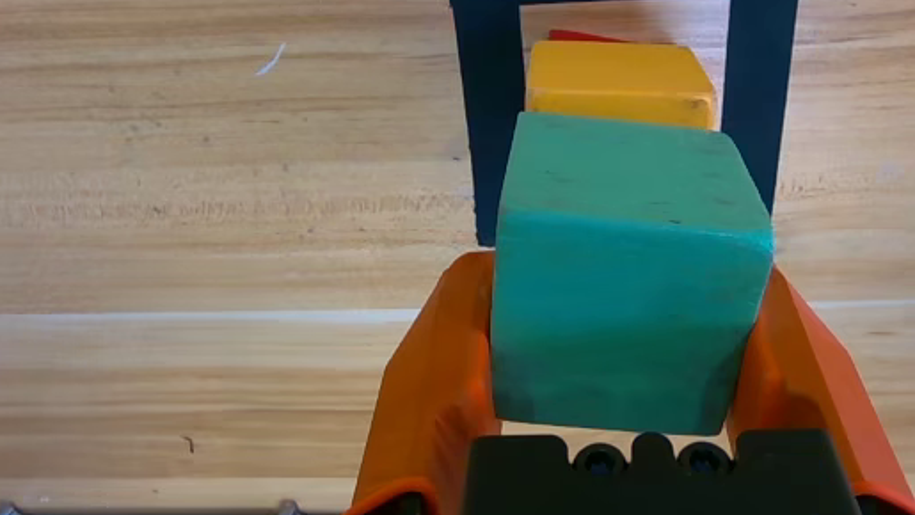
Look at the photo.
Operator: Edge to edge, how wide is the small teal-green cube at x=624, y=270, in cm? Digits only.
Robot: 4.1
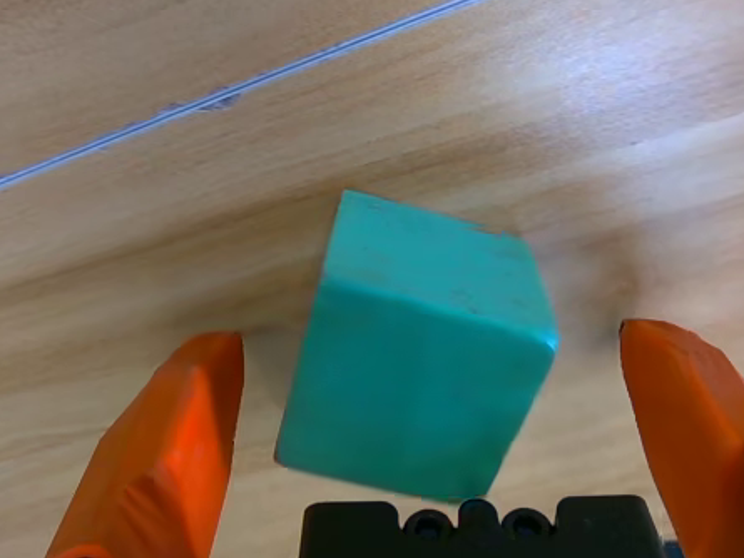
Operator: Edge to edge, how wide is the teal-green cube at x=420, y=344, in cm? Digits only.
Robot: 3.9
